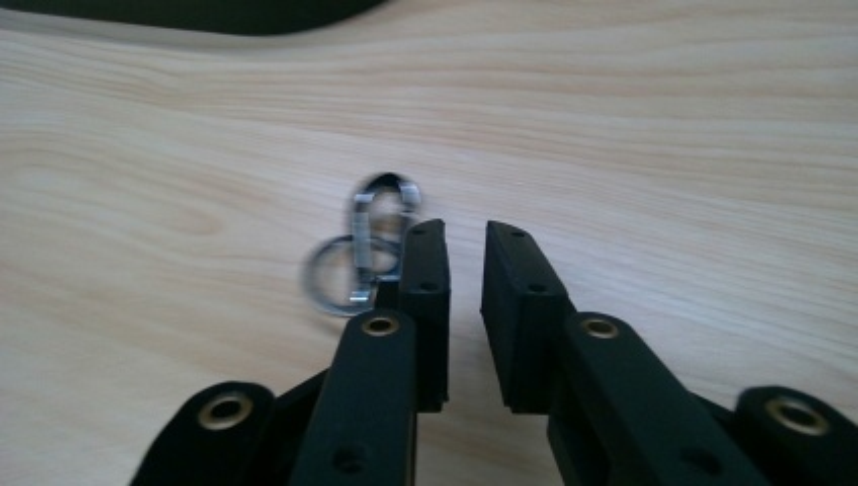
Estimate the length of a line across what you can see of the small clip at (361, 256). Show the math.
Actual span ≈ 5.0 cm
Endpoints: (323, 311), (413, 184)
Span in the image = √((413 - 323)² + (311 - 184)²) = 156 px
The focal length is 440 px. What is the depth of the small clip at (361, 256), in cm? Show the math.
Distance = focal length × actual span / span in the image = 440 × 5.0 / 156 = 14.1 cm
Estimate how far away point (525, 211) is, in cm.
13.8
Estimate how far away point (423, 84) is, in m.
0.171
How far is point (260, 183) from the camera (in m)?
0.157
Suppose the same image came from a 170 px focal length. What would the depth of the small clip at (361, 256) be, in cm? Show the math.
Distance = focal length × actual span / span in the image = 170 × 5.0 / 156 = 5.4 cm
